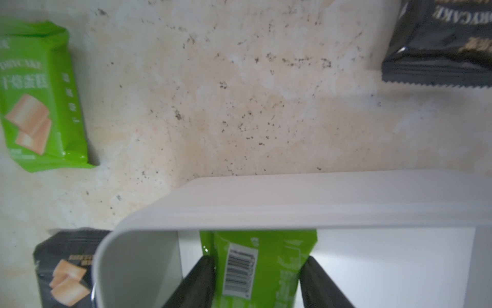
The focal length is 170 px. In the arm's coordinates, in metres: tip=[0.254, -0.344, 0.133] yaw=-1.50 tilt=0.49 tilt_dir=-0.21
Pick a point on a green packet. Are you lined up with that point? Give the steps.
Green packet: at (260, 259)
Where the gripper would land: (249, 255)
Offset right in the image ≈ 0.002 m
Offset up in the image ≈ 0.009 m, ignoring height (the point only appears below the landing spot because of the viewpoint)
Image right, in the arm's axes = (cos(yaw), sin(yaw)) = (cos(-1.50), sin(-1.50)) = (0.071, -0.997)
Image up, in the arm's axes = (-sin(yaw), cos(yaw)) = (0.997, 0.071)
Move = offset right · image right + offset up · image up = 0.002 · (0.071, -0.997) + 0.009 · (0.997, 0.071) = (0.009, -0.001) m
Goal = tip + move = (0.254, -0.344) + (0.009, -0.001) = (0.263, -0.345) m
Distance to move = √(0.009² + (-0.001)²) = 0.009 m
Lined up (within 0.02 m)? 0.009 < 0.02, so yes
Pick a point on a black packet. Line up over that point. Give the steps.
Black packet: at (439, 49)
Where the gripper would land: (249, 255)
Offset right in the image ≈ 0.094 m
Offset up in the image ≈ 0.103 m
Image right, in the arm's axes = (cos(yaw), sin(yaw)) = (cos(-1.50), sin(-1.50)) = (0.071, -0.997)
Image up, in the arm's axes = (-sin(yaw), cos(yaw)) = (0.997, 0.071)
Move = offset right · image right + offset up · image up = 0.094 · (0.071, -0.997) + 0.103 · (0.997, 0.071) = (0.109, -0.086) m
Goal = tip + move = (0.254, -0.344) + (0.109, -0.086) = (0.363, -0.430) m
Distance to move = √(0.109² + (-0.086)²) = 0.139 m
Lined up already (within 0.02 m)? 0.139 ≥ 0.02, so no
